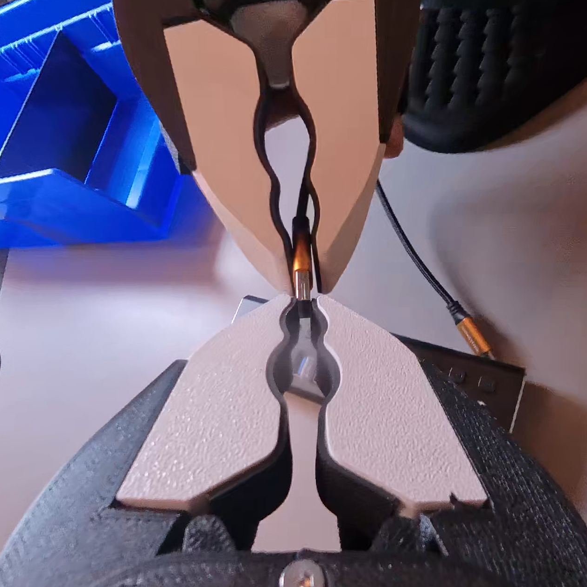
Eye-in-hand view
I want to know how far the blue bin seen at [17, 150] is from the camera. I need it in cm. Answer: Roughly 35.0 centimeters from the viewpoint.
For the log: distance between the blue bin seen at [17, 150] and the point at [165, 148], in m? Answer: Best guess: 0.149 meters.
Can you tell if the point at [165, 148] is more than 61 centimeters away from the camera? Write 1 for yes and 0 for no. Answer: 0
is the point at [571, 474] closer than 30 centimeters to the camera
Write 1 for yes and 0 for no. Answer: 1
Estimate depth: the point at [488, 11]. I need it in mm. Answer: I'd say 268 millimeters.
